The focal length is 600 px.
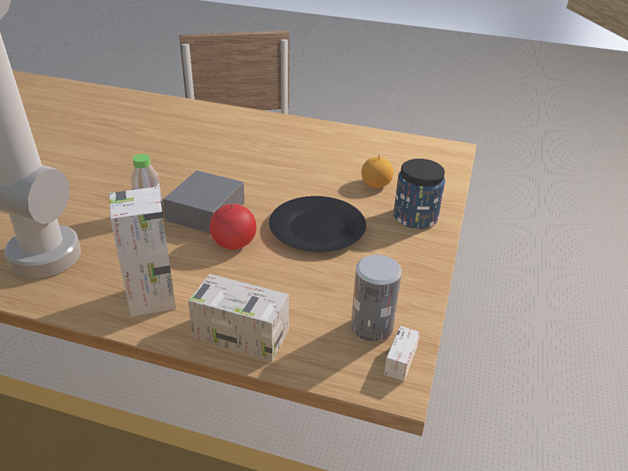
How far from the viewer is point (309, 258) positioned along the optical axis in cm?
106.7

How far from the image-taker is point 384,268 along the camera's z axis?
0.86m

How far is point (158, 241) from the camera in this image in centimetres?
87.0

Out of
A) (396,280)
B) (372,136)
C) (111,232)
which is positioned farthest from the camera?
(372,136)

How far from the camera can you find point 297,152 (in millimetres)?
1381

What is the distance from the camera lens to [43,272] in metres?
0.99

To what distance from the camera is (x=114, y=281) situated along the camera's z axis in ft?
3.29

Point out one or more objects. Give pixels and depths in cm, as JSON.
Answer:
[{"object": "plate", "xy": [317, 224], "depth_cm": 114.7}, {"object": "box", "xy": [142, 250], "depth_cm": 87.1}]

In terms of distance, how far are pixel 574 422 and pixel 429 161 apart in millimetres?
1240

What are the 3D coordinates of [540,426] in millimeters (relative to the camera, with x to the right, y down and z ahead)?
(719, 606, 1905)

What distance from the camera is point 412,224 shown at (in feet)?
3.74

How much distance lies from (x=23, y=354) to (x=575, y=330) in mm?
1999

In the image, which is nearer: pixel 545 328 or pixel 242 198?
pixel 242 198

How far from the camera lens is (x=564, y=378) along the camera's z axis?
2067 mm

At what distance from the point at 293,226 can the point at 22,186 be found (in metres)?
0.47

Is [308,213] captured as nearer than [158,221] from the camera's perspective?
No

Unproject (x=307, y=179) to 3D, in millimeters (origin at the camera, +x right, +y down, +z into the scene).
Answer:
(-14, -120, 1287)

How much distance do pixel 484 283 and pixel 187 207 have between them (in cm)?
166.5
